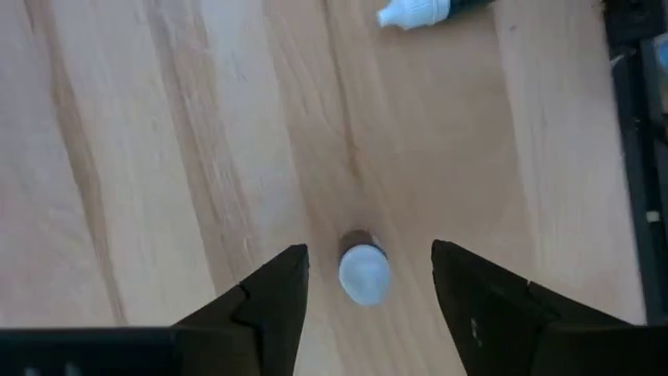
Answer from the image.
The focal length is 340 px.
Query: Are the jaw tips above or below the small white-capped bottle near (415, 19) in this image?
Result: The jaw tips appear below the small white-capped bottle near (415, 19) in the image.
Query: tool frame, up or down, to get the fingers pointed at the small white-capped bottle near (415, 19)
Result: You'd move up.
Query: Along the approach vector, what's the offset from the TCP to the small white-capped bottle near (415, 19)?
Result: It's 4.4 cm.
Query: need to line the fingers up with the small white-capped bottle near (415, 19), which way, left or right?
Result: right
